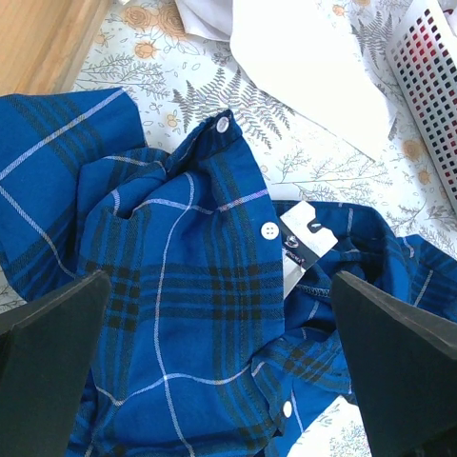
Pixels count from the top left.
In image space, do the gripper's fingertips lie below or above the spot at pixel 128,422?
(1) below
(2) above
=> (2) above
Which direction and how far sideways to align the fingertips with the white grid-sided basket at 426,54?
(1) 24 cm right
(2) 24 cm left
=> (1) 24 cm right
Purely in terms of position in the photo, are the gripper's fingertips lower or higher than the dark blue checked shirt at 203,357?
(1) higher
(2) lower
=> (1) higher
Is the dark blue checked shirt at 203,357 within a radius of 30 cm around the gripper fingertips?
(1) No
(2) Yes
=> (2) Yes
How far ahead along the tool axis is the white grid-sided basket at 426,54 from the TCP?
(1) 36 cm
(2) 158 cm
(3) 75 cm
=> (1) 36 cm
